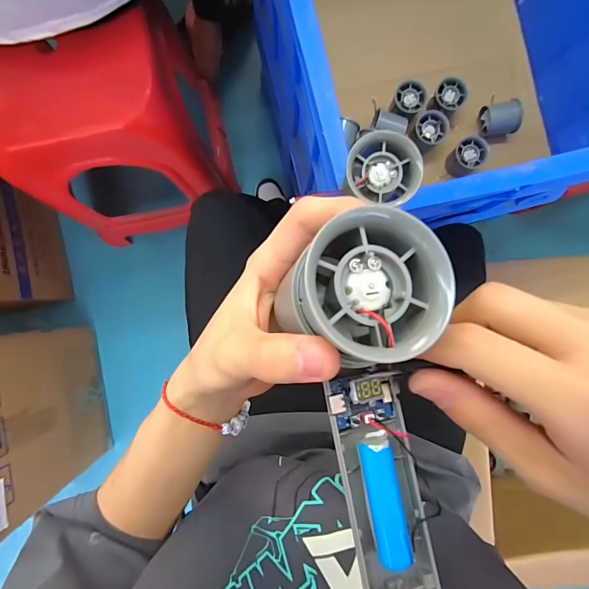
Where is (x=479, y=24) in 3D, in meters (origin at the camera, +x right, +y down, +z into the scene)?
(0.339, -0.495, 0.650)

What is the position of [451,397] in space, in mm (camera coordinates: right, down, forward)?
(64, 42, 144)

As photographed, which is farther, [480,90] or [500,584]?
[480,90]

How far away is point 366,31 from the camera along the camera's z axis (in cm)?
74.6

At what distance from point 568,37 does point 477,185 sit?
0.477m

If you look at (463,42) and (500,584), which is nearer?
(500,584)

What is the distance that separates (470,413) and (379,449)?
1.59 inches

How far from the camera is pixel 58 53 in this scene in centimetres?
52.2

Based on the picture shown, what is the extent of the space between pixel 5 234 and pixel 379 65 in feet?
2.851

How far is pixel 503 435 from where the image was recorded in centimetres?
13.6

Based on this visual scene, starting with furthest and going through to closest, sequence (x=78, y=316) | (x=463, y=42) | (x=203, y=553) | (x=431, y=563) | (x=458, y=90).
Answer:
(x=78, y=316) → (x=463, y=42) → (x=458, y=90) → (x=203, y=553) → (x=431, y=563)

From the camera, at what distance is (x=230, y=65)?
0.944 meters

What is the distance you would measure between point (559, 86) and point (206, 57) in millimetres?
743

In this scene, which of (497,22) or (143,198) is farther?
(143,198)

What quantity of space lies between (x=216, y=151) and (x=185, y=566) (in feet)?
2.587

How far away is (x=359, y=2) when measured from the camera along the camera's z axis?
0.731 meters

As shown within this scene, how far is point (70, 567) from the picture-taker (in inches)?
8.77

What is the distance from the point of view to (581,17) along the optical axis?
21.08 inches

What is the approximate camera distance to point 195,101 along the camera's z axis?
77.7 centimetres

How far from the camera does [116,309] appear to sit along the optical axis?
37.86 inches

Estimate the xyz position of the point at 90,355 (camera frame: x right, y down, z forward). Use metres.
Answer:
(-0.526, 0.157, 0.915)

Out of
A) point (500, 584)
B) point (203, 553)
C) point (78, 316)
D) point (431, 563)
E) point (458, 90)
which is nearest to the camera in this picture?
point (431, 563)

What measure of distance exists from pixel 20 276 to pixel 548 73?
109.1cm
